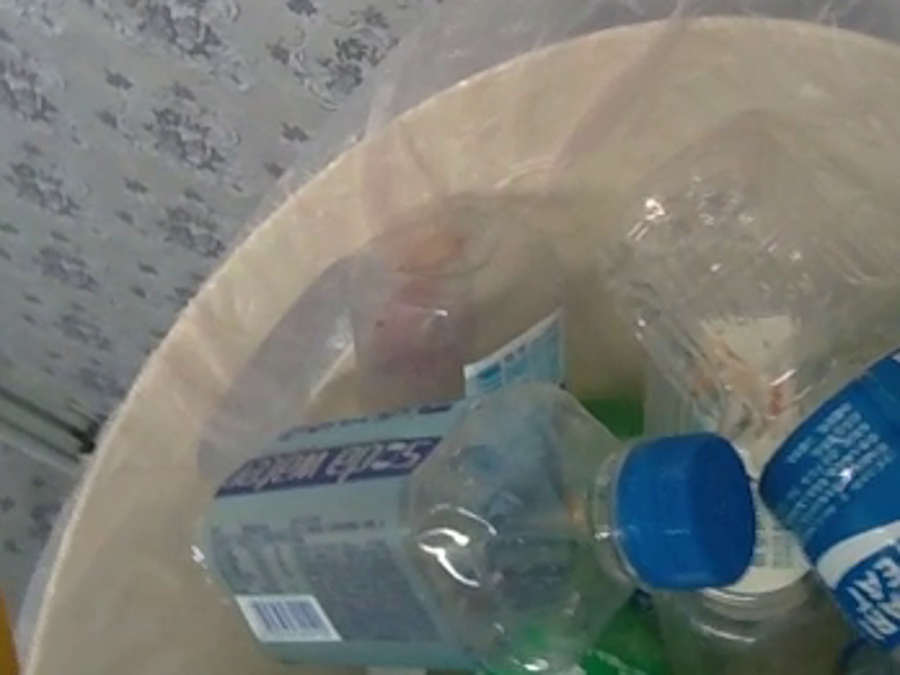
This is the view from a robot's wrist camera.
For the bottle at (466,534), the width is 6.1 cm.
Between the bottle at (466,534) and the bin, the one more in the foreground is the bottle.
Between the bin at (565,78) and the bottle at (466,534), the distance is 12.6 cm.
